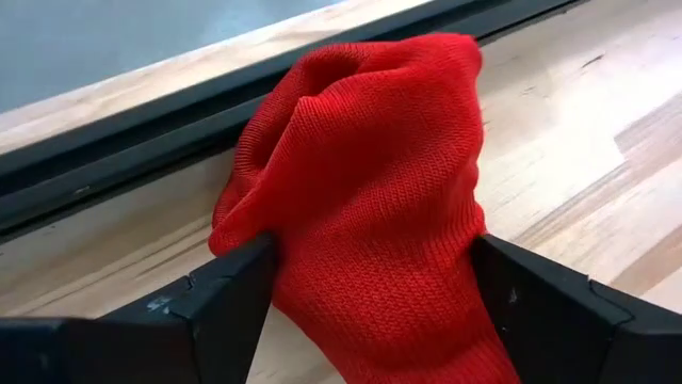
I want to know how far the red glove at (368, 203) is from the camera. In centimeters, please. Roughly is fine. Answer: Somewhere near 9cm.
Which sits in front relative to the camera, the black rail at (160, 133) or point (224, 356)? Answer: Pretty sure it's point (224, 356).
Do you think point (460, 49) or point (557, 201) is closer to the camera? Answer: Point (460, 49) is in front.
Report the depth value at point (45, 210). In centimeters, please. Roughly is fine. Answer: I'd say 11cm.
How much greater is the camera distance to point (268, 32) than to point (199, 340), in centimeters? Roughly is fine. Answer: About 7cm.
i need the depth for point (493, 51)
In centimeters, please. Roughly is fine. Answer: Somewhere near 16cm.
